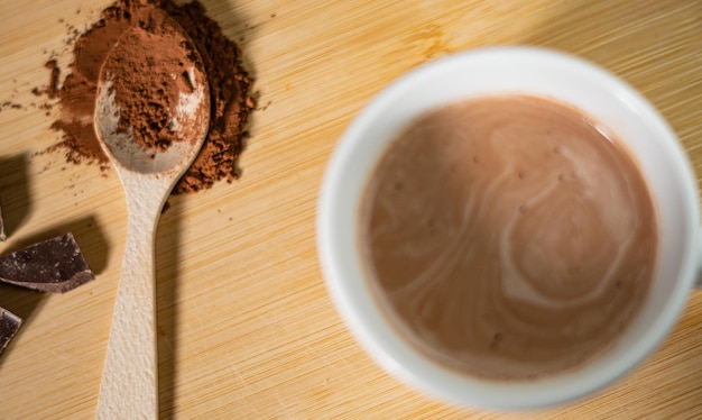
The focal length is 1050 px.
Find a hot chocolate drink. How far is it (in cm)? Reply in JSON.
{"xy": [509, 237], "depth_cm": 24.4}
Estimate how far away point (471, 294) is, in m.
0.24
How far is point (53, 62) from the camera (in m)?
0.28
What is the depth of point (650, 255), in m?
0.24
